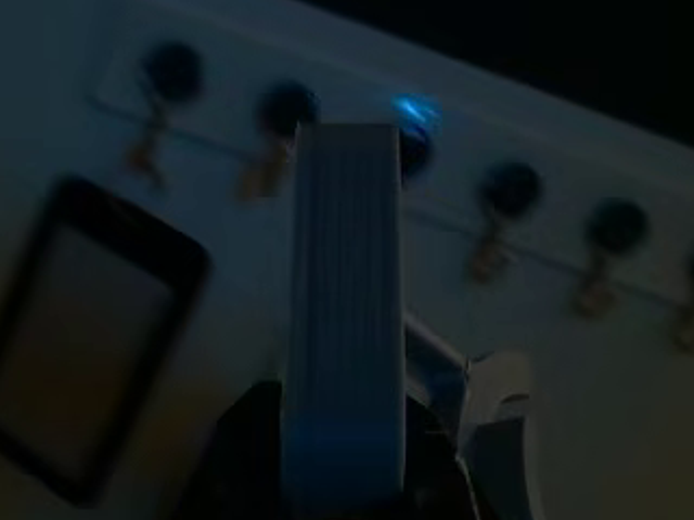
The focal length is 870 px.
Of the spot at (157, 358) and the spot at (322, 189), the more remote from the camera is the spot at (157, 358).
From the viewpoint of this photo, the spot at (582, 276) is thirty-two centimetres away.
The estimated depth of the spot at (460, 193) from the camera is thirty centimetres.
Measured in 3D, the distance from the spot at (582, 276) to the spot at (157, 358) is fifteen centimetres.
